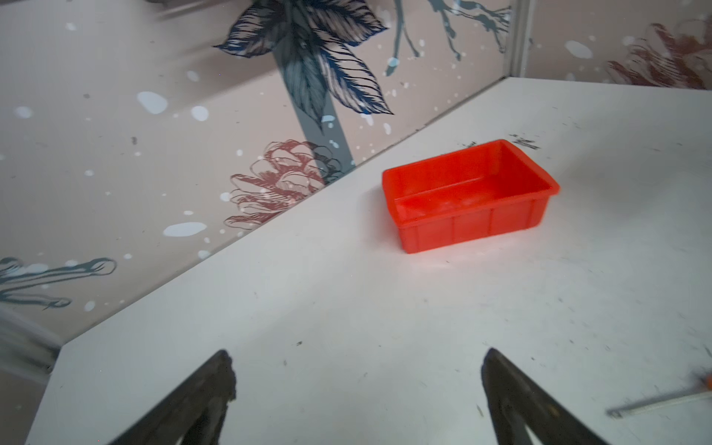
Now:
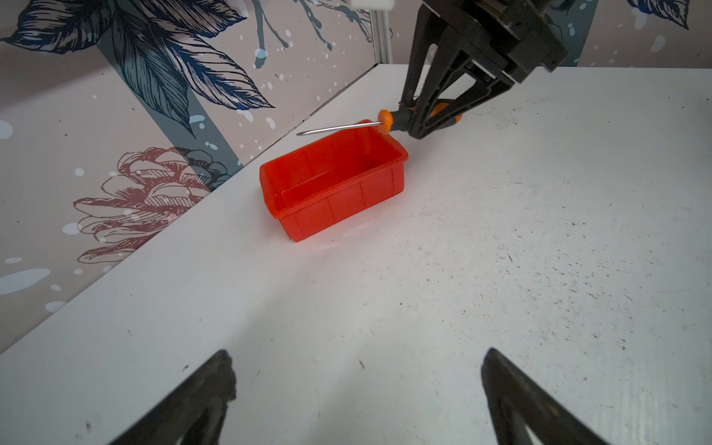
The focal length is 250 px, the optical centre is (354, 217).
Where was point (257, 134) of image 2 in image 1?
[373, 137]
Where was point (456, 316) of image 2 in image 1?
[615, 401]
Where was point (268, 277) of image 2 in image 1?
[378, 282]
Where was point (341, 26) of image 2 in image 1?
[476, 35]
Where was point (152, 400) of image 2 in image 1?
[271, 362]
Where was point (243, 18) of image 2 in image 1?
[385, 28]
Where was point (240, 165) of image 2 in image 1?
[353, 164]
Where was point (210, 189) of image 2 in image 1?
[325, 183]
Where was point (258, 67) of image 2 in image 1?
[388, 74]
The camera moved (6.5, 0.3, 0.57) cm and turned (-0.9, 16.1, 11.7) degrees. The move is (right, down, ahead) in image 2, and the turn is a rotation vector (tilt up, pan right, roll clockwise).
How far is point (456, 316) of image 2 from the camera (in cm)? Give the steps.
In image 1: (615, 401)
Lens distortion: small, but non-square pixels can throw off triangulation
Depth by eye ≈ 24.5 cm
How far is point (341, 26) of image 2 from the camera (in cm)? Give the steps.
In image 1: (476, 35)
Lens distortion: small, but non-square pixels can throw off triangulation
Depth by eye ≈ 67.9 cm
